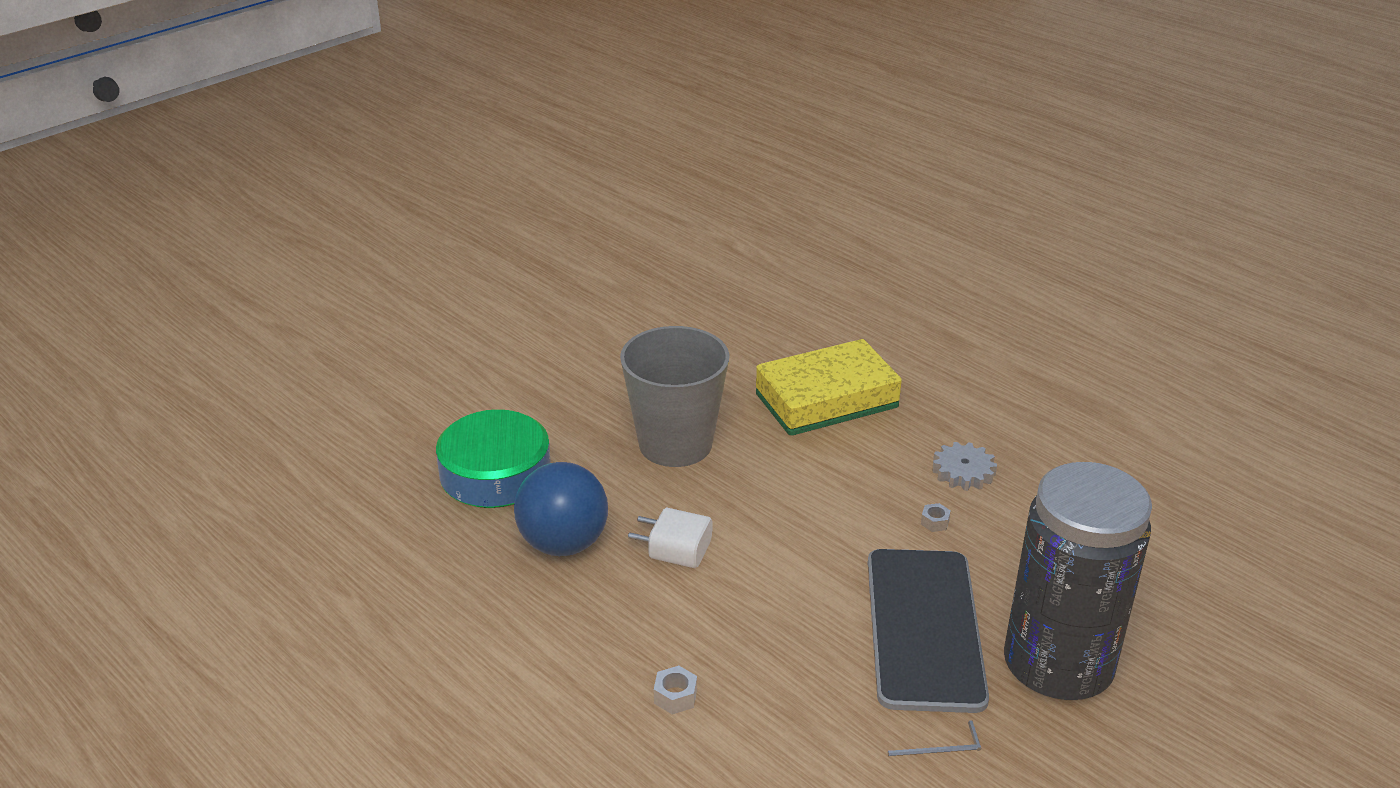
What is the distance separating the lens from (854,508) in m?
1.05

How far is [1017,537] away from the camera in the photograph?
1.03m

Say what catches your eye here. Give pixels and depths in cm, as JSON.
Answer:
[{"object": "phone", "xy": [925, 632], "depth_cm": 93.7}, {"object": "hex key", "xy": [942, 749], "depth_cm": 86.3}]

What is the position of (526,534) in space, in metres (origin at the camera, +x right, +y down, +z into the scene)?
(-0.121, 0.098, 0.981)

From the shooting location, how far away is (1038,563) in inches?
33.43

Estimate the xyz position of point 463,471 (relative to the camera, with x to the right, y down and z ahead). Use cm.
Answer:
(-17.4, 5.7, 103.4)

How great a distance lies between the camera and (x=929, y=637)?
3.062 feet

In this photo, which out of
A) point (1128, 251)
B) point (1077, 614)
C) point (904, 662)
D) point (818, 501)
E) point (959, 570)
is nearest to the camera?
point (1077, 614)

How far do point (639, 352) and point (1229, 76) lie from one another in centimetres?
99.5

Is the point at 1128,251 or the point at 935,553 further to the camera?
the point at 1128,251

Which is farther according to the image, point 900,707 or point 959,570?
point 959,570

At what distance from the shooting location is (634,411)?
3.528 ft

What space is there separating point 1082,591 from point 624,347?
401 millimetres

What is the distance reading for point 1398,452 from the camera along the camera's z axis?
1.11m

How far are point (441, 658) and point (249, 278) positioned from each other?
546 mm

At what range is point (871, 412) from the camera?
1146 mm

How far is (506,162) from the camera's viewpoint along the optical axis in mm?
1518

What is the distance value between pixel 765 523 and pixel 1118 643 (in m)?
0.27
